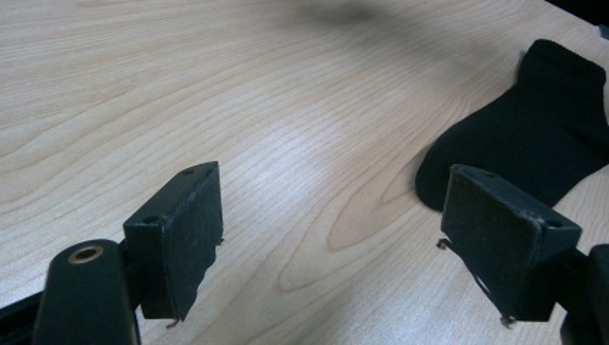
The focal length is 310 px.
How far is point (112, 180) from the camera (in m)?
0.135
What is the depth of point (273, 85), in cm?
19.6
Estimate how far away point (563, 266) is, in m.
0.064
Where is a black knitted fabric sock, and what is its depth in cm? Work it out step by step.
Pixel: (533, 138)
Endpoints: (484, 107), (567, 190)
Size in the image = √((567 − 484)² + (190 − 107)²) = 117 px
Actual size ≈ 7.6 cm
Depth = focal length × actual size ÷ size in the image = 310 × 7.6 ÷ 117 = 20.1 cm
